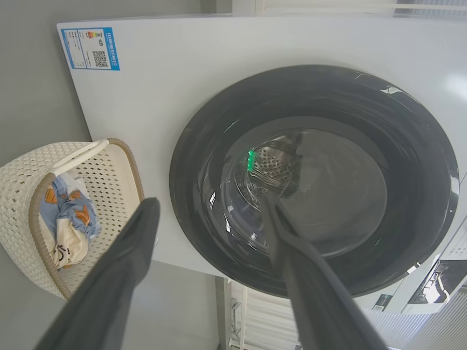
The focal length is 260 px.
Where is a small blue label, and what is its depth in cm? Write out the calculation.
Position in the image: (89, 42)
Edges: (89, 28), (91, 68)
Size in pixels = √((91 - 89)² + (68 - 28)²) = 40 px
Actual size ≈ 6.4 cm
Distance from the camera = focal length · actual size / size in pixels = 260 · 6.4 / 40 = 41.6 cm
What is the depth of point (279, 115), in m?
0.387
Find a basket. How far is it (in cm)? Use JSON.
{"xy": [119, 178], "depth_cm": 52.1}
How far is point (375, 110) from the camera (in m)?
0.341
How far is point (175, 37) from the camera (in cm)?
37.9
